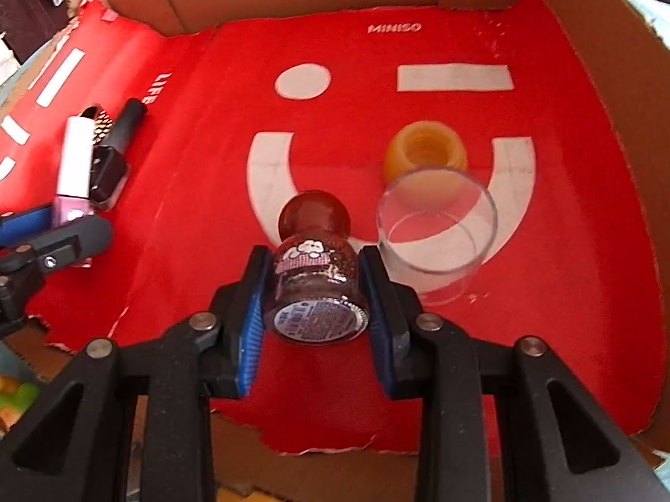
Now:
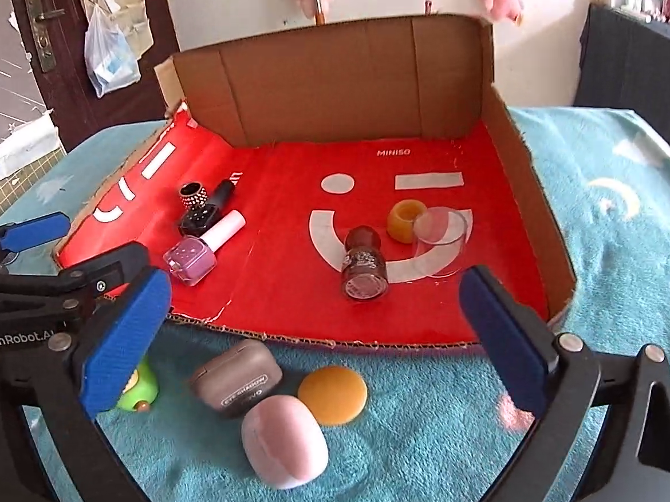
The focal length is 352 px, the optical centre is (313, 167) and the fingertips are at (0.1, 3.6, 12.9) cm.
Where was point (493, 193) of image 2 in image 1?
[565, 104]
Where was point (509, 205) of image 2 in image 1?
[597, 127]
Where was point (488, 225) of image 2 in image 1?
[562, 168]
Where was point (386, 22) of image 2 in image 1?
out of view
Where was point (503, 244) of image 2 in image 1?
[592, 208]
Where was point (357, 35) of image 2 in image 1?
out of view
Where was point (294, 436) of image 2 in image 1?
out of view
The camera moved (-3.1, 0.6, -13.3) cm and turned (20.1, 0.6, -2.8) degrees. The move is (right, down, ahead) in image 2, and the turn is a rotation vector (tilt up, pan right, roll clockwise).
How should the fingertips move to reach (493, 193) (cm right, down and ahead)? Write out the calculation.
Same point in image 1: (565, 104)
Lens distortion: too large to triangulate
Depth by eye: about 26.8 cm
Right of the camera: about 15.1 cm
Down from the camera: about 2.2 cm
Offset = (right, down, depth) - fingertips = (15.1, 2.2, 26.8) - (0.1, 3.6, 12.9) = (15.0, -1.4, 13.9) cm
Between the fingers? no
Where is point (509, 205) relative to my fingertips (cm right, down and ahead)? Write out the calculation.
Same point in image 1: (597, 127)
Lens distortion: too large to triangulate
Depth by eye: about 23.8 cm
Right of the camera: about 14.9 cm
Down from the camera: about 2.9 cm
Offset = (right, down, depth) - fingertips = (14.9, 2.9, 23.8) - (0.1, 3.6, 12.9) = (14.8, -0.7, 10.9) cm
Between the fingers? no
